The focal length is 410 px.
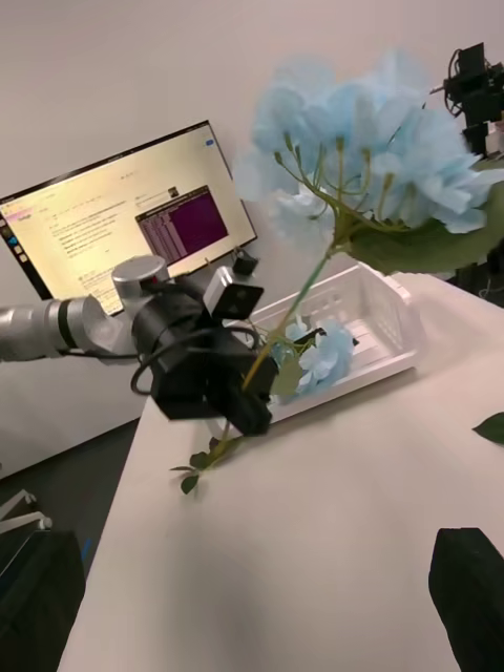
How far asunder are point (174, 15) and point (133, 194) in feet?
2.712

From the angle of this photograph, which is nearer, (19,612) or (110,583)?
(19,612)

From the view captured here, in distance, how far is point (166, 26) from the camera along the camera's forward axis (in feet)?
6.148

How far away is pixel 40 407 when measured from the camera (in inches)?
106.00

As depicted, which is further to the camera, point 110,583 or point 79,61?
point 79,61

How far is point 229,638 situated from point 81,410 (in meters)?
2.570

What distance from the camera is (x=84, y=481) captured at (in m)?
2.396

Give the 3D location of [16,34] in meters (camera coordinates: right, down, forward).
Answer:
(-1.030, -1.358, 1.827)

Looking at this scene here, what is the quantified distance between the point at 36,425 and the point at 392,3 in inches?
121.85

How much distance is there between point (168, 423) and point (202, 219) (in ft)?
4.929

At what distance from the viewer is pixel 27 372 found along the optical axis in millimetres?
2579

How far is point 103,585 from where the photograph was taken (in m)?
0.535

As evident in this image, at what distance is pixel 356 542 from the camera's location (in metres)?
0.427

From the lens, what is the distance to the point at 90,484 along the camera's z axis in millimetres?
2328

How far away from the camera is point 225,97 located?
200.6cm

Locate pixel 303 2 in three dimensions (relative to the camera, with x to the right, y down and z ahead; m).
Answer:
(0.261, -1.529, 1.861)

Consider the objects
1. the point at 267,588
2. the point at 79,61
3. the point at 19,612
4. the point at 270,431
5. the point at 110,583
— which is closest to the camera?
the point at 19,612
